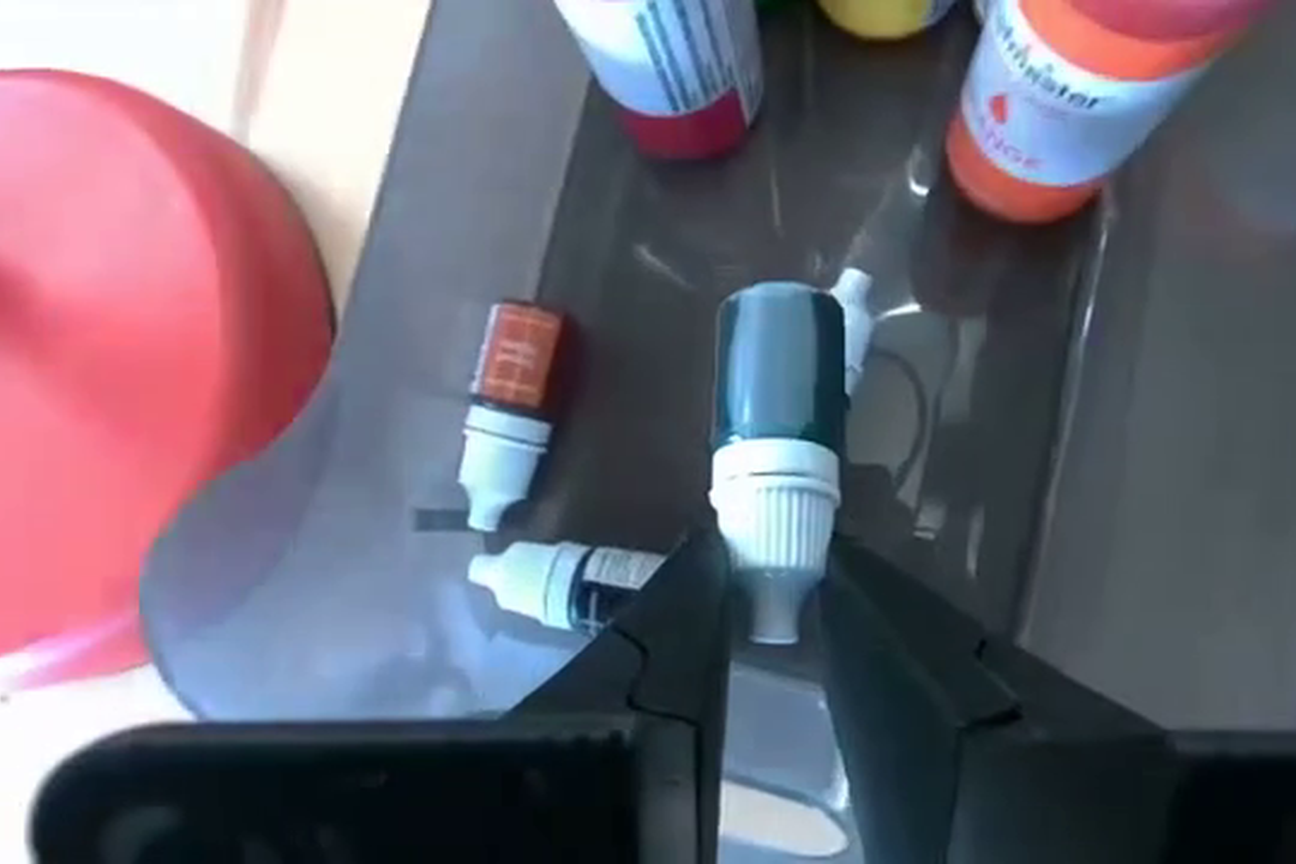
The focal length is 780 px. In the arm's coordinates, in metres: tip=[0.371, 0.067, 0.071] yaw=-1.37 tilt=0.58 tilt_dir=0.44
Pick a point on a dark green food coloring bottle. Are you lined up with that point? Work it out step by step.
Dark green food coloring bottle: at (783, 382)
Where the gripper would land: (792, 574)
Offset right in the image: about 0.001 m
Offset up in the image: about 0.025 m
Image right, in the arm's axes = (cos(yaw), sin(yaw)) = (cos(-1.37), sin(-1.37)) = (0.199, -0.980)
Image up, in the arm's axes = (-sin(yaw), cos(yaw)) = (0.980, 0.199)
Move = offset right * image right + offset up * image up = 0.001 * (0.199, -0.980) + 0.025 * (0.980, 0.199) = (0.025, 0.004) m
Target = tip + move = (0.371, 0.067) + (0.025, 0.004) = (0.396, 0.071) m
Distance to move = sqrt(0.025^2 + 0.004^2) = 0.025 m
Lined up (within 0.02 m)? 0.025 >= 0.02, so no
